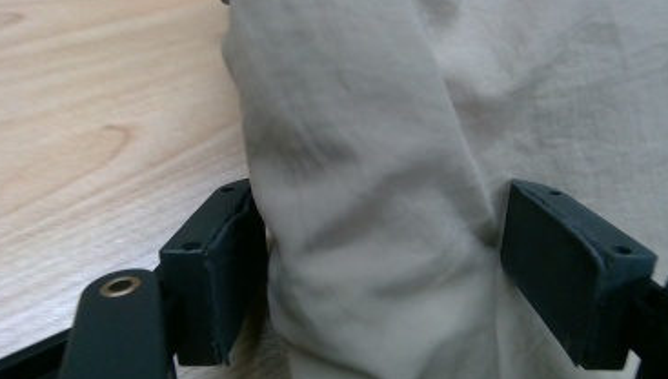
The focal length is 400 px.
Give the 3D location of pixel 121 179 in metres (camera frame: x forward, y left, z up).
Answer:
(0.116, 0.062, 0.003)

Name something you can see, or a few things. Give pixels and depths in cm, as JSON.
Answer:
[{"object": "cloth", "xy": [370, 239], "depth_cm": 7.7}]

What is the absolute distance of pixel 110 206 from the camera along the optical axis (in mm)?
111

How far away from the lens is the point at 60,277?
101 millimetres

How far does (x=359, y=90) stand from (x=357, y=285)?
0.125ft

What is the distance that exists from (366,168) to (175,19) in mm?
118

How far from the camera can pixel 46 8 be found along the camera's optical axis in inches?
5.74

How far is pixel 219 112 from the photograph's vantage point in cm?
13.3

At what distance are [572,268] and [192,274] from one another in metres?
0.069

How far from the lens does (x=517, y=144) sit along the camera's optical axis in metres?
0.102

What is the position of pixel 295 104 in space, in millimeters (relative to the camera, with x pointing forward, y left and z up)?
(79, 8, 17)

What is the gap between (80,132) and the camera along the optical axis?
4.81 inches

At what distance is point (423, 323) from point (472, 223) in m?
0.026

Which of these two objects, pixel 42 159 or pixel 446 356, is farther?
pixel 42 159

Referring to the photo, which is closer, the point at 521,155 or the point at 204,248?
the point at 204,248

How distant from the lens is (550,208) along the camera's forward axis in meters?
0.082

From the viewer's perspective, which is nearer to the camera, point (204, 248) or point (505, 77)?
point (204, 248)

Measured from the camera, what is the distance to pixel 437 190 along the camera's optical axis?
8.2 centimetres
